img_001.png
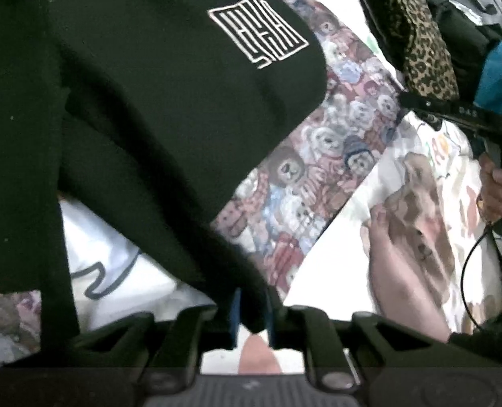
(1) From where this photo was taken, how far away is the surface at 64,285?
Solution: 131 mm
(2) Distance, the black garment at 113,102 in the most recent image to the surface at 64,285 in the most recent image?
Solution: 105 mm
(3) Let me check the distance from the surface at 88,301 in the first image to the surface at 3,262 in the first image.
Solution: 55 mm
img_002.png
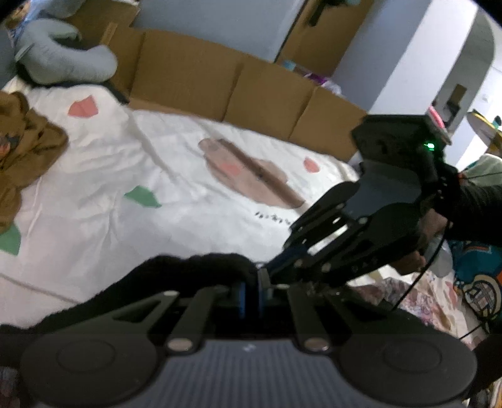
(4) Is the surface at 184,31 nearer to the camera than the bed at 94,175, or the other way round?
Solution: the bed at 94,175
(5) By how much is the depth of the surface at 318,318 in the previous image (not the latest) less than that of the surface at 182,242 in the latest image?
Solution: 179 mm
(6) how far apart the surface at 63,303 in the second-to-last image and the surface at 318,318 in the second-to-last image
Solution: 128 mm
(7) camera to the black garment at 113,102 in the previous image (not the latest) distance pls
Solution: 152 mm
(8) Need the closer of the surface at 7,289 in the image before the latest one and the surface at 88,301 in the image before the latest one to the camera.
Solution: the surface at 7,289 in the image before the latest one
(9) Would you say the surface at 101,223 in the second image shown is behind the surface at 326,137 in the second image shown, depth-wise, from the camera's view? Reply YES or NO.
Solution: NO
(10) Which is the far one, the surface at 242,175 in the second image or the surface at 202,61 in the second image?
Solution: the surface at 202,61 in the second image
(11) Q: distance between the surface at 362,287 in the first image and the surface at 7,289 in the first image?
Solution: 269 mm
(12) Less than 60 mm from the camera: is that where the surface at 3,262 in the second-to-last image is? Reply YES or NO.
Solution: NO
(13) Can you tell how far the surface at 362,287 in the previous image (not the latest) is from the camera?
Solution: 251 mm
